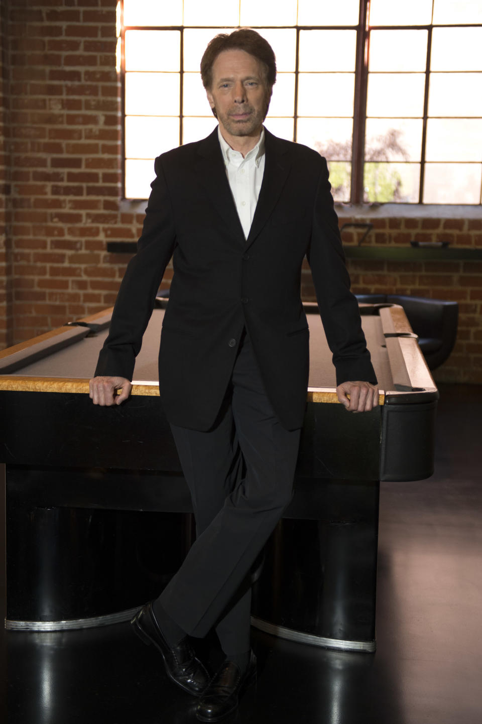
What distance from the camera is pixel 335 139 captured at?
20.6 feet

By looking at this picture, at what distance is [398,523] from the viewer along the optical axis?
327 centimetres

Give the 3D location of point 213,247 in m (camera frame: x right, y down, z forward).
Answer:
(-0.06, -0.27, 1.79)

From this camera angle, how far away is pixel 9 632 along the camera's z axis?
2.28 meters

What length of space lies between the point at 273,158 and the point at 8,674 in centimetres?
151

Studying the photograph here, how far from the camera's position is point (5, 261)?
20.5 feet

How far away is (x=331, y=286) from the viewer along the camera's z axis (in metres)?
1.90

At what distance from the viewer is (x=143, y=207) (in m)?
6.36

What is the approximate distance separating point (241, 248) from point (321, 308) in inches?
11.5

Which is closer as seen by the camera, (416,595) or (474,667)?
(474,667)

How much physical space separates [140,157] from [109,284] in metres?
1.11

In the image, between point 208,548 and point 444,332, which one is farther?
point 444,332

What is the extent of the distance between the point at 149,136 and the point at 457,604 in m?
4.95

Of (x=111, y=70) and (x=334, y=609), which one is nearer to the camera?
(x=334, y=609)

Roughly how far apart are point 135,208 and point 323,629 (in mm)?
4719

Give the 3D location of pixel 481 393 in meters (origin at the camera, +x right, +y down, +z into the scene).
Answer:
(1.85, 0.25, 5.89)

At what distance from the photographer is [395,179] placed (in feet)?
20.6

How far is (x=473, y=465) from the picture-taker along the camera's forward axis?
13.5 feet

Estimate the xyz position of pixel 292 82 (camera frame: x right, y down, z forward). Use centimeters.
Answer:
(42, -228, 625)

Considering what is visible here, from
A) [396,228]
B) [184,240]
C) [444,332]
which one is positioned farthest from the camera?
[396,228]

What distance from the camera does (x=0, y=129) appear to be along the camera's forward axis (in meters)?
6.07

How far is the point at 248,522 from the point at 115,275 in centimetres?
478

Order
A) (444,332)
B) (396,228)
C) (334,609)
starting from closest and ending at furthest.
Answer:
(334,609)
(444,332)
(396,228)
